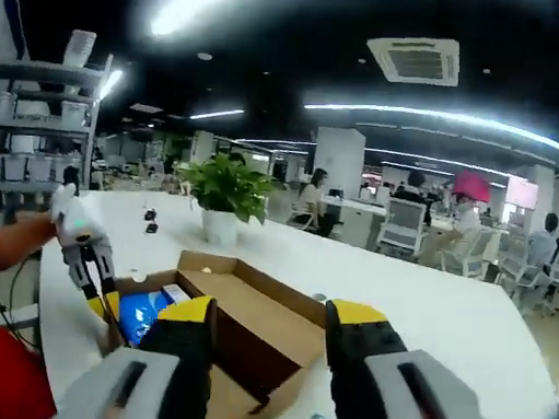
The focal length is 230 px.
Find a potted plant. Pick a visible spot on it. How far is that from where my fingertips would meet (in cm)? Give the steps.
Where the fingertips would meet: pixel (282, 292), depth ≈ 12.8 cm
Potted plant: pixel (229, 189), depth ≈ 80.0 cm
Ahead = object depth − fingertip depth = 80.0 − 12.8 = 67.2 cm
Right of the fingertips ≈ -13.0 cm
Down from the fingertips ≈ -8.7 cm
Straight-line distance = √(ahead² + right² + down²) = √(67.2² + (-13.0)² + (-8.7)²) = 69.0 cm
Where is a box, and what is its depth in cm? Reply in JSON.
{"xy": [270, 326], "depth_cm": 30.1}
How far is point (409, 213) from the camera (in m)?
2.137
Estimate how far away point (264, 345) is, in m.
0.247
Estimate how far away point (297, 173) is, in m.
5.161
